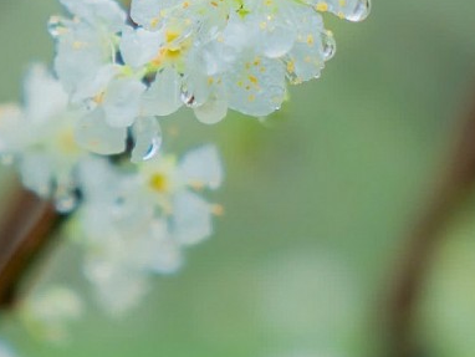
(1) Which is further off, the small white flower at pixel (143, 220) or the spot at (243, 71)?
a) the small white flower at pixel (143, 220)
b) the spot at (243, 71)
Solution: a) the small white flower at pixel (143, 220)
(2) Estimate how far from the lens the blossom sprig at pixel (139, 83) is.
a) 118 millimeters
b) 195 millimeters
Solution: b) 195 millimeters
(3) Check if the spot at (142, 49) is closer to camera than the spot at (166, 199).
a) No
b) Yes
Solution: b) Yes
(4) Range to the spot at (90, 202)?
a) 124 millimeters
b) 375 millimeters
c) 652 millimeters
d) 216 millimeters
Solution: d) 216 millimeters
